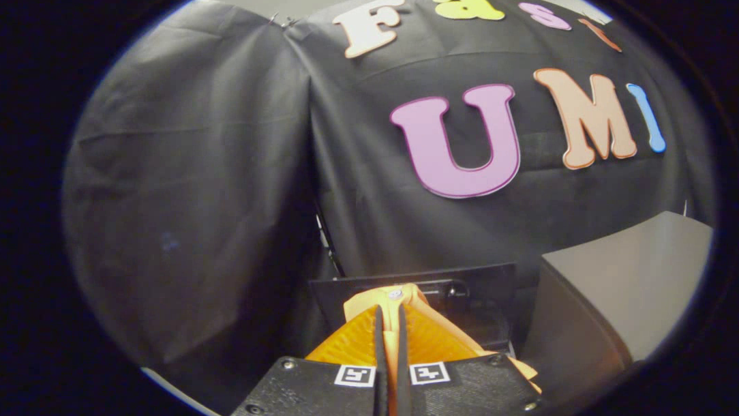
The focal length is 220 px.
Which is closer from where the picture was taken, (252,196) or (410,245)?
(252,196)

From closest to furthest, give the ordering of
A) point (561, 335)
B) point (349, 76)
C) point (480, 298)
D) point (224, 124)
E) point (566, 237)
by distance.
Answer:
point (561, 335)
point (480, 298)
point (224, 124)
point (566, 237)
point (349, 76)

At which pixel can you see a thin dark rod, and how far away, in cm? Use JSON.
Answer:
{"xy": [326, 243], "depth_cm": 56.5}

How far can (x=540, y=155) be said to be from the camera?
0.395 meters

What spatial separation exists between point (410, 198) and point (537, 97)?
452 mm

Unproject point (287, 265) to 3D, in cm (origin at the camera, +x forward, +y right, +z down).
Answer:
(43.3, -17.5, 13.6)

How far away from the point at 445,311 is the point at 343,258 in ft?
1.013

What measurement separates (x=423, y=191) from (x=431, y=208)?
0.055 metres

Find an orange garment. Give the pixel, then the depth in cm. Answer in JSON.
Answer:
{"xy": [429, 338], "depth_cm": 8.8}

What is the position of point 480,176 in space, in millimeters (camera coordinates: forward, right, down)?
(476, 259, -88)

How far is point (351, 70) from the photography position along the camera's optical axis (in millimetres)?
535

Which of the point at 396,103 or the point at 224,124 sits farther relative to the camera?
the point at 396,103

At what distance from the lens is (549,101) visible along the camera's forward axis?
1.109ft

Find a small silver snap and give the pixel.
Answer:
[395, 294]

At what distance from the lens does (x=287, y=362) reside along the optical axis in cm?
6.1

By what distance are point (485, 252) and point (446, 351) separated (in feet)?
1.703

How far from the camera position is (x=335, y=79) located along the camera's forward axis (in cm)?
55.9

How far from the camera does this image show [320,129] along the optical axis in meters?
0.528

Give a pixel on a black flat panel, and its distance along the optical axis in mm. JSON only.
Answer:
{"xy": [477, 280], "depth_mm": 279}

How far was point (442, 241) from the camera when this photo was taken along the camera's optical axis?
55.6cm

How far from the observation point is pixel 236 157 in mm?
357
